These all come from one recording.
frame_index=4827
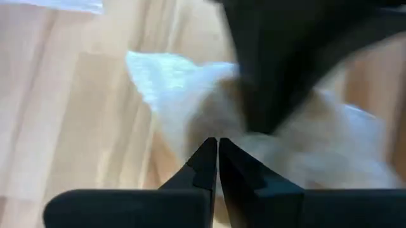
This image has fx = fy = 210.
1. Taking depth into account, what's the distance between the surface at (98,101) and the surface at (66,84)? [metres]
0.032 m
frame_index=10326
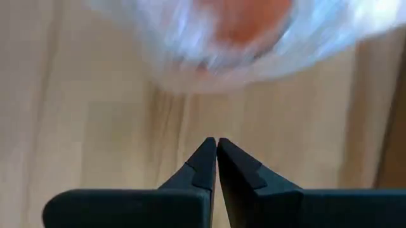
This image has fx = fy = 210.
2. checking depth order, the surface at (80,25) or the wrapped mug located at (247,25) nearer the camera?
the surface at (80,25)
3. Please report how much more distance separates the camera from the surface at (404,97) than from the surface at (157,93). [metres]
0.050 m
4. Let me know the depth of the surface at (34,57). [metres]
0.167 m
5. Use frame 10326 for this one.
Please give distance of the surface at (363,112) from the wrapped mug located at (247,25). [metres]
0.169 m
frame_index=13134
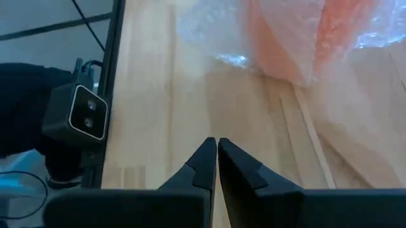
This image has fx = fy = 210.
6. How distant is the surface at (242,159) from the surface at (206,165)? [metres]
0.015 m
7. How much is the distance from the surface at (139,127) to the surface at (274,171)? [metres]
0.131 m
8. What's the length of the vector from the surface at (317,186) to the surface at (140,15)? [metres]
0.283 m
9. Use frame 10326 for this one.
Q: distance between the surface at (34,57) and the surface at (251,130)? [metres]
0.202 m
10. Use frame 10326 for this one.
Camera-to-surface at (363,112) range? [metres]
0.235 m
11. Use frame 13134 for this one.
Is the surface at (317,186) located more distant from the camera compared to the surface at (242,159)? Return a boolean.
true
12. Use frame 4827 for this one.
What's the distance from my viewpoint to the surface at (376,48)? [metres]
0.182 m
